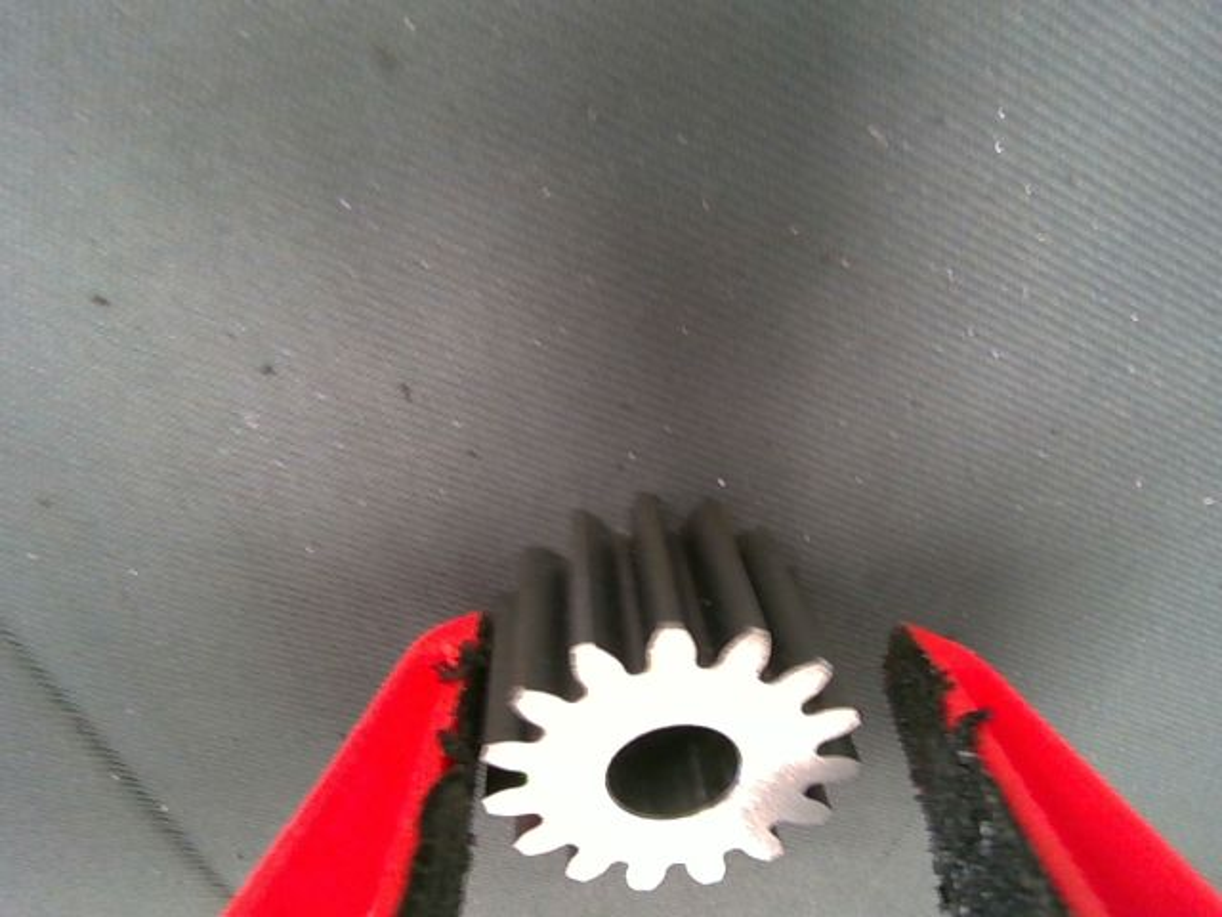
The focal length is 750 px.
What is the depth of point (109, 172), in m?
0.07
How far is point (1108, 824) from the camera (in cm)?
6.2
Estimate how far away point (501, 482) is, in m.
0.09
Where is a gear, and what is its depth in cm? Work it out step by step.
Location: (669, 707)
Opposite edges: (484, 757), (850, 757)
Size in the image = 850 - 484 = 366 px
True size ≈ 4.1 cm
Depth = focal length * true size / size in the image = 750 * 4.1 / 366 = 8.4 cm
